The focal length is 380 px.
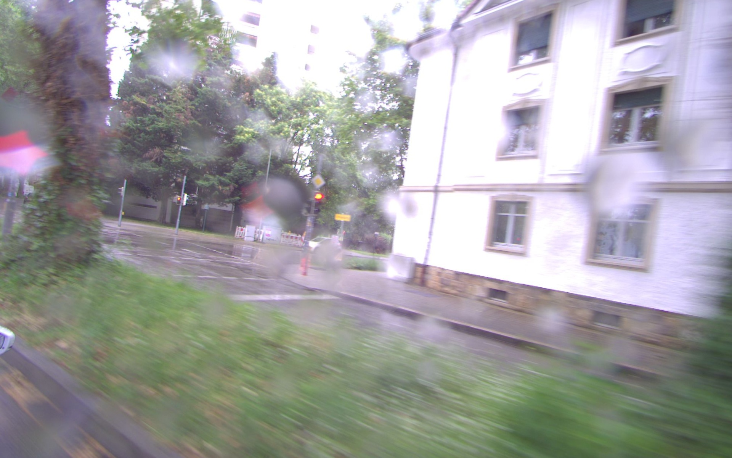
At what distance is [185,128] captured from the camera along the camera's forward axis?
1288 inches

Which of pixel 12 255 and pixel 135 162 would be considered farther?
pixel 135 162

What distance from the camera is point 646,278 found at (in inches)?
373

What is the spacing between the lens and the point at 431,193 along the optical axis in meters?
15.1

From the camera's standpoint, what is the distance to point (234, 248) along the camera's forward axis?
33.1 meters

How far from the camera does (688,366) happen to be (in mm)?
7448

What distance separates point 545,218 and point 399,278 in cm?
604

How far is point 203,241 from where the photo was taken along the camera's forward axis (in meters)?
32.1

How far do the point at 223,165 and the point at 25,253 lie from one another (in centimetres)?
3210

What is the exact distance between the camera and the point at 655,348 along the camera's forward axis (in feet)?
29.0

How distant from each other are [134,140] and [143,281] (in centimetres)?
3268

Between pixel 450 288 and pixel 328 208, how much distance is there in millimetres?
27333

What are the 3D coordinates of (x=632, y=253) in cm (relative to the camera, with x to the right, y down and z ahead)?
(720, 37, 1023)

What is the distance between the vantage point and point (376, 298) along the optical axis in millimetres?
10607

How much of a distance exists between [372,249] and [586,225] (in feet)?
151

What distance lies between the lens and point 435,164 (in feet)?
49.7

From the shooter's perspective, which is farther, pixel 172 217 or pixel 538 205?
pixel 172 217

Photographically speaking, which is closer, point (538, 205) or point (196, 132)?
point (538, 205)

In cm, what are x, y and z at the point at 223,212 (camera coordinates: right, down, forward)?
(-1898, -342, 4969)

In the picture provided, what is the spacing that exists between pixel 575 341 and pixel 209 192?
32.3 metres

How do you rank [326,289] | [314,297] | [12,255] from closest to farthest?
1. [12,255]
2. [314,297]
3. [326,289]

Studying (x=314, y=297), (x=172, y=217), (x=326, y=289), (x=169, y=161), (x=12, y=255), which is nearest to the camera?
(x=12, y=255)

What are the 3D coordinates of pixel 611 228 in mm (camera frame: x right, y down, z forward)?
(6914, -297, 10655)
